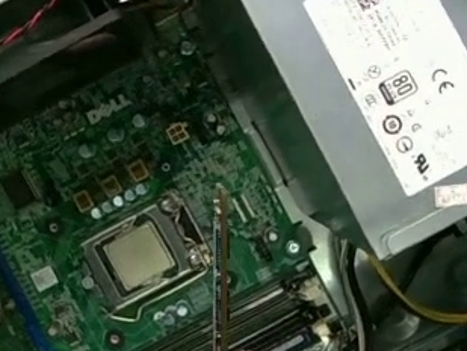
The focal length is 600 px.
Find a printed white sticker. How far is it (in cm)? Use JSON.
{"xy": [393, 44], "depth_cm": 20.8}
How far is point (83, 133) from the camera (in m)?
0.352
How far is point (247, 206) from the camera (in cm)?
35.2
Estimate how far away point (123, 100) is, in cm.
35.1
